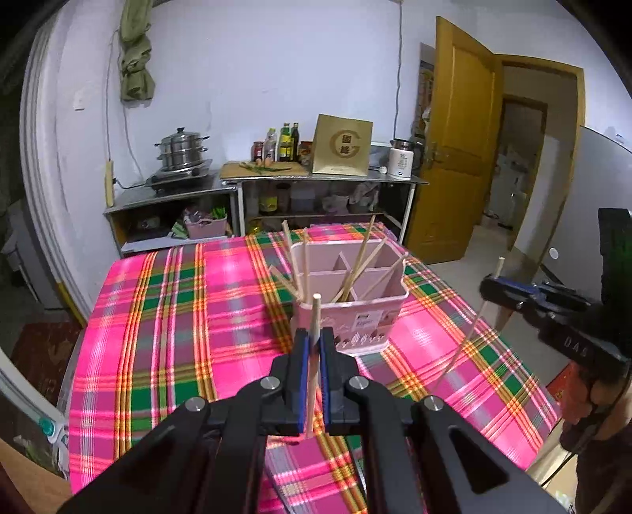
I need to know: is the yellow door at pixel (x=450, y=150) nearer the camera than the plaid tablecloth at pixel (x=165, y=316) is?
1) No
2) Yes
1)
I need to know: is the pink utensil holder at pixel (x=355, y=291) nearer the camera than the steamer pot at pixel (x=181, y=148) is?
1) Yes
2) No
1)
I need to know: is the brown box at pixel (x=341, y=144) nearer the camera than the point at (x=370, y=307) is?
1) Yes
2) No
2)
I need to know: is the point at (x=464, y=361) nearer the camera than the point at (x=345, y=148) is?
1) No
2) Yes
2)
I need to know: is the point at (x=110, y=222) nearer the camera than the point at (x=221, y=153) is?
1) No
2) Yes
2)
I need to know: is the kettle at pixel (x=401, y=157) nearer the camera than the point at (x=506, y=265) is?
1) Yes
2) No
1)
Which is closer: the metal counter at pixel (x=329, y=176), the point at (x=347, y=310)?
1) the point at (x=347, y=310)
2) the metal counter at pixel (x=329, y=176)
1)
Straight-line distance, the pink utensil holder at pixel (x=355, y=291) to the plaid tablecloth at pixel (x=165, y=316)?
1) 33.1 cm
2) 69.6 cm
1)
